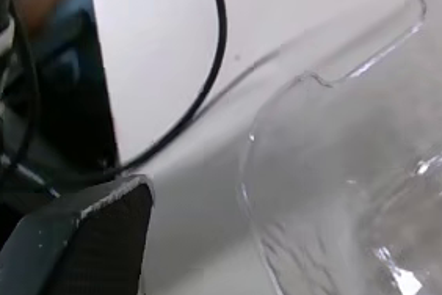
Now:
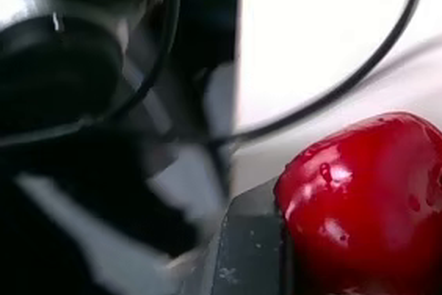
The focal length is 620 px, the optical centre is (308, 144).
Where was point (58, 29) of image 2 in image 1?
out of view
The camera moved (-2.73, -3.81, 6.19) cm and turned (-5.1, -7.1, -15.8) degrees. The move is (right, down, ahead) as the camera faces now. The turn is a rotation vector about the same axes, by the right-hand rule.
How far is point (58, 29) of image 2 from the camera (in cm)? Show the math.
Match in image 1: out of view, so can't triangulate
Depth: about 24.9 cm
